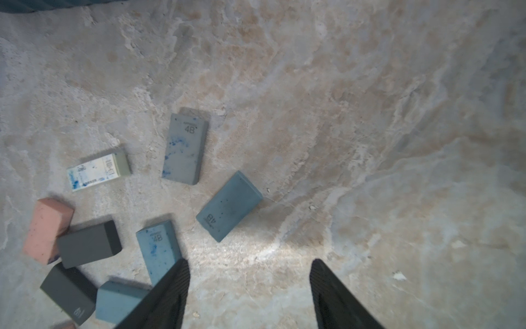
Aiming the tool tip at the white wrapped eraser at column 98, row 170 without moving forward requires 113mm to the left and 24mm up.
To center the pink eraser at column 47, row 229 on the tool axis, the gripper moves 162mm to the left and 20mm down.
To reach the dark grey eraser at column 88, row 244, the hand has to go left.
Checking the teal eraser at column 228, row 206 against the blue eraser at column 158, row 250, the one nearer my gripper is the teal eraser.
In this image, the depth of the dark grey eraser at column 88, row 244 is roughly 143mm.
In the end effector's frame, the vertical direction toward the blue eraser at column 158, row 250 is down.
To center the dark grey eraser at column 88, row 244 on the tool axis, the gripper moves 126mm to the left and 27mm down.
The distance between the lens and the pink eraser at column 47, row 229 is 146mm.
